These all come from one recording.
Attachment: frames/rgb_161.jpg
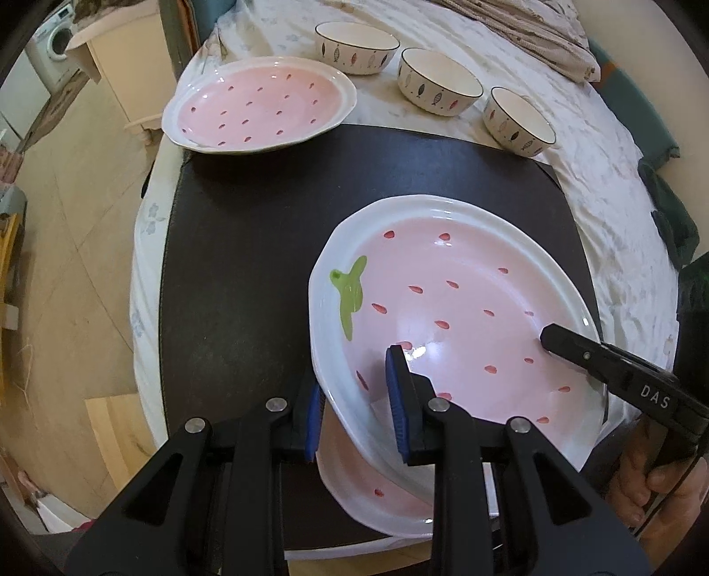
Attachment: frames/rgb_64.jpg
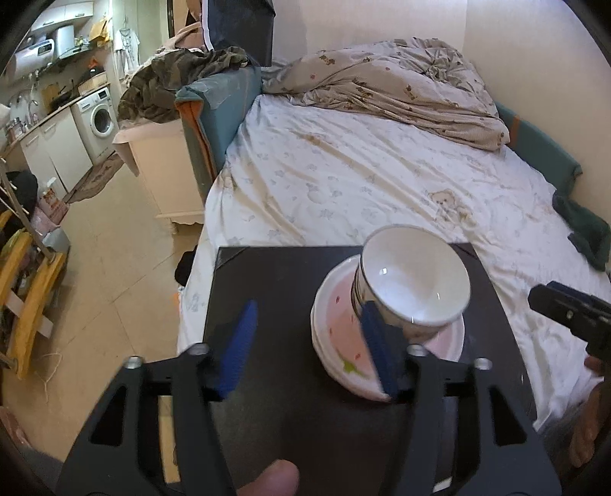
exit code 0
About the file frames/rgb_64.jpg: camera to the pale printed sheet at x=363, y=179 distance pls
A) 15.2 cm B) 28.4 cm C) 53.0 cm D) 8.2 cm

C) 53.0 cm

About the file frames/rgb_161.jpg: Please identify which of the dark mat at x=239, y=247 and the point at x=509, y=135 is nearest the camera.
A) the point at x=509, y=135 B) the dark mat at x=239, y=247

B) the dark mat at x=239, y=247

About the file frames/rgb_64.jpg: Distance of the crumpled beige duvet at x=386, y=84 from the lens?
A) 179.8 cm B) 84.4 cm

B) 84.4 cm

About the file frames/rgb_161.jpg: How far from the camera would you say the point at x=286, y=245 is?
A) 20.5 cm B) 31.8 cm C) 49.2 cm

A) 20.5 cm

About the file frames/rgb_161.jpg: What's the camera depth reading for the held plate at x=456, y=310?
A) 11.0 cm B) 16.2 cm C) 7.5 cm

B) 16.2 cm

